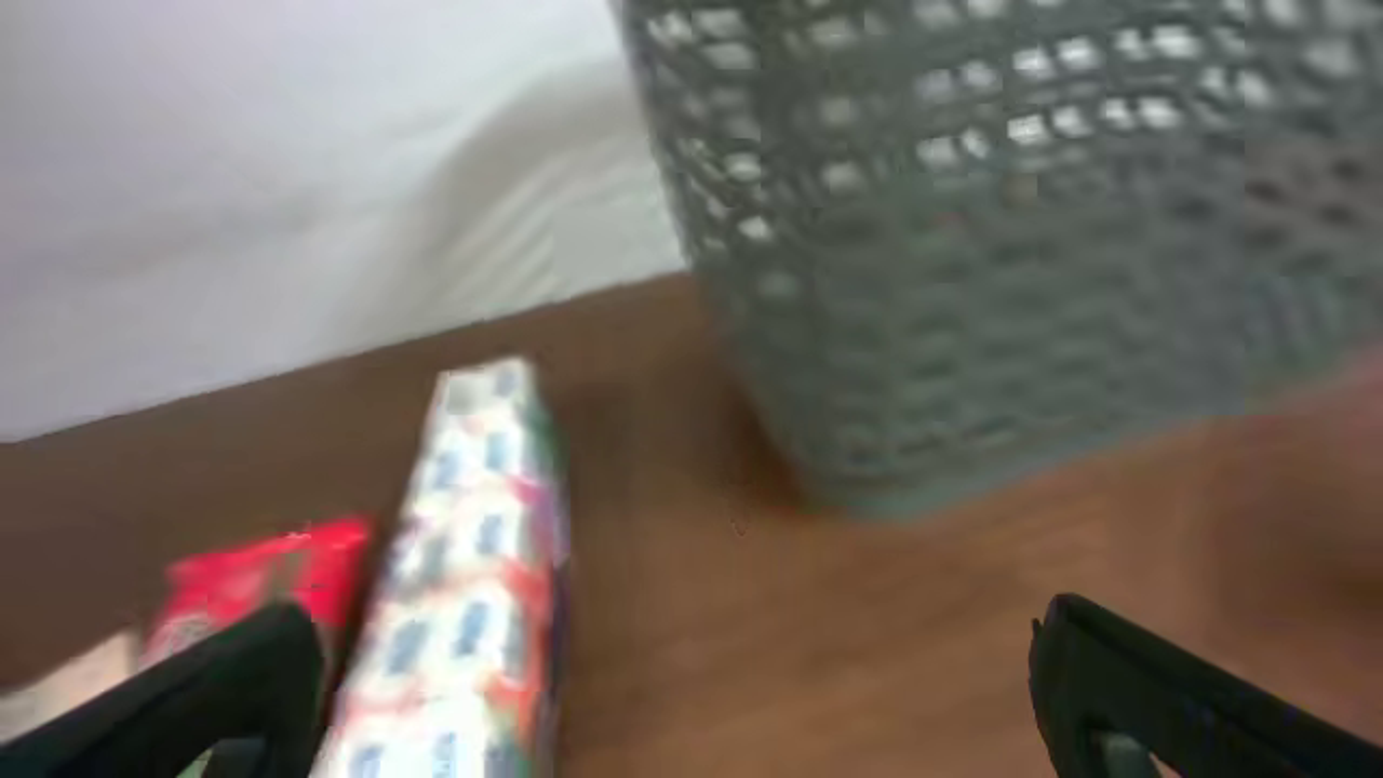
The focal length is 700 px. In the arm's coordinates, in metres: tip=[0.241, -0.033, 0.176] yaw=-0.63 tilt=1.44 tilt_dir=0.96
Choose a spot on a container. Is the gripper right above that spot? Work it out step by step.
Container: at (1016, 258)
Where the gripper would land: below the picture
Gap right in the picture ≈ 0.118 m
Gap up in the picture ≈ 0.190 m
Picture right, in the arm's axes = (cos(yaw), sin(yaw)) = (cos(-0.63), sin(-0.63)) = (0.808, -0.589)
Picture up, in the arm's axes = (-sin(yaw), cos(yaw)) = (0.589, 0.808)
Move = gap right × picture right + gap up × picture up = 0.118 × (0.808, -0.589) + 0.190 × (0.589, 0.808) = (0.207, 0.084) m
Goal = tip + move = (0.241, -0.033) + (0.207, 0.084) = (0.448, 0.051) m
Length of the move = √(0.207² + 0.084²) = 0.223 m
Lined up (within 0.02 m)? 0.223 ≥ 0.02, so no
